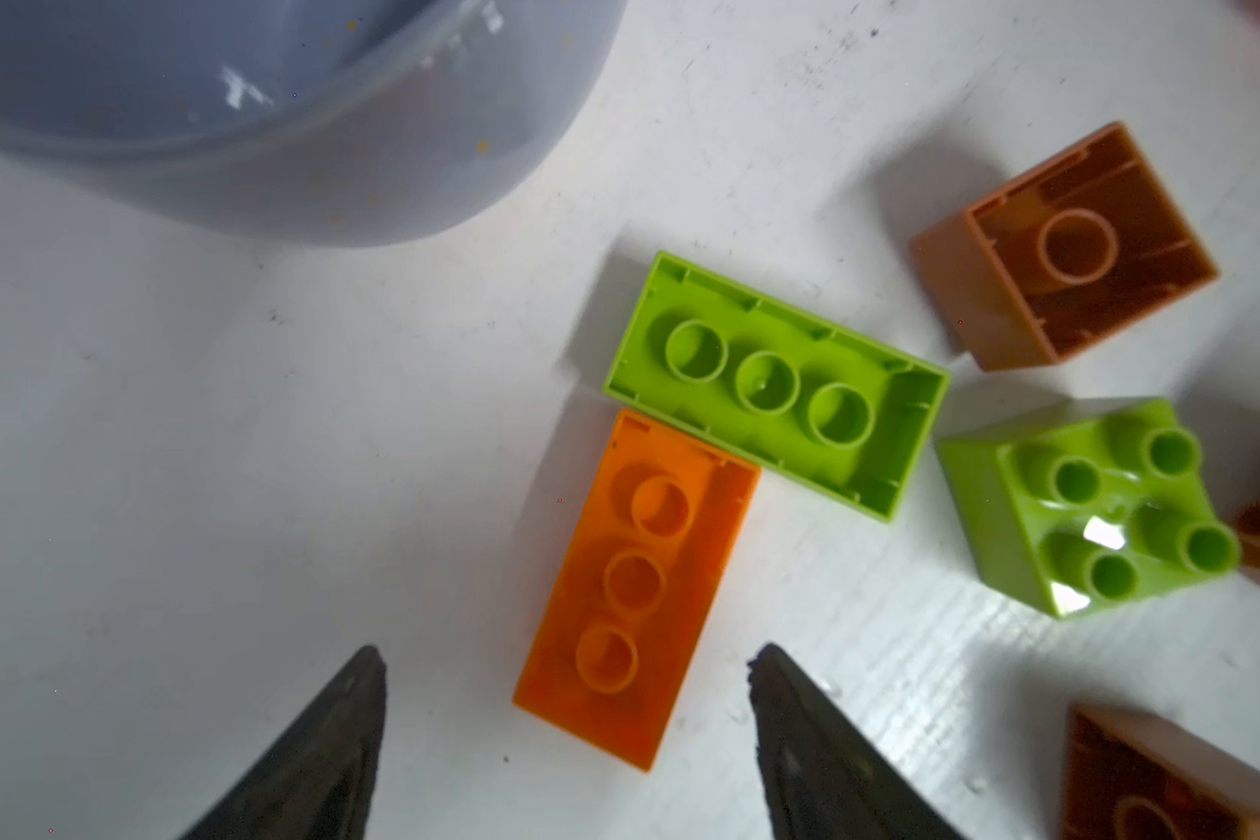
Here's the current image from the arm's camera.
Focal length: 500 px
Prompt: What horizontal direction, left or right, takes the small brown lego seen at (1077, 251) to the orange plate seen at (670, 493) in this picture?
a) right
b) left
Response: b

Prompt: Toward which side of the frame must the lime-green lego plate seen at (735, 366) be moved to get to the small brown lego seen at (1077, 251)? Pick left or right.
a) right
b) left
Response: a

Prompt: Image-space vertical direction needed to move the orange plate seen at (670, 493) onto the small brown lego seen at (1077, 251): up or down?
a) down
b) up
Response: b

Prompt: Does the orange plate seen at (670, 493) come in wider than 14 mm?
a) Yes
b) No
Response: a

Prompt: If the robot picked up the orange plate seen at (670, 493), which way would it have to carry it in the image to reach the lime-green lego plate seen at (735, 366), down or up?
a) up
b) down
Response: a

